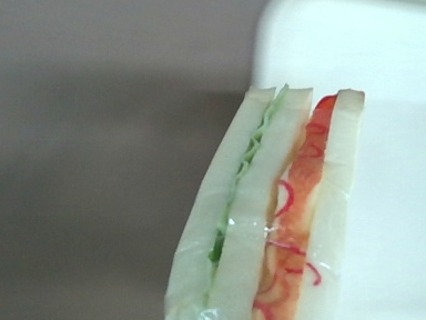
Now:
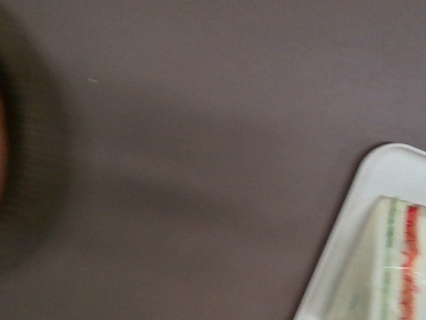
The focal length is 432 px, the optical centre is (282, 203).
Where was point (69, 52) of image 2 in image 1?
out of view
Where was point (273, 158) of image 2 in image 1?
[133, 56]
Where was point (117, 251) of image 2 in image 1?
out of view
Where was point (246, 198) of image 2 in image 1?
[117, 126]
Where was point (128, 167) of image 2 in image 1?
out of view
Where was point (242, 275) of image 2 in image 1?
[149, 235]
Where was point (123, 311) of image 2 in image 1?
[17, 313]
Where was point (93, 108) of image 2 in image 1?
out of view
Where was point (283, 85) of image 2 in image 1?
out of view
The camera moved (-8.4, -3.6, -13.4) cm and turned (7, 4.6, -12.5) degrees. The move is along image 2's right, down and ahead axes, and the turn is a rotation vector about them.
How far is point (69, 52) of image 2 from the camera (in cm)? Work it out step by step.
In image 1: out of view, so can't triangulate
Depth by eye: about 37.2 cm
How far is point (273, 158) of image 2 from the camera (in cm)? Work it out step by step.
In image 1: (133, 56)
Lens distortion: small
Corrected for the turn = (133, 56) rotated by (-7, -4.6, 12.5) degrees = (130, 77)
Parallax in x = 130 - 273 = -143 px
Pixels from centre = 130 - 282 = -152 px
Depth = (focal length * move right - pixels from centre * move ahead) / parallax = (432 * (-8.4) - (-152) * (-13.4)) / (-143) = (-3628.8 - 2036.8) / (-143) = -5665.6 / (-143) = 39.6 cm
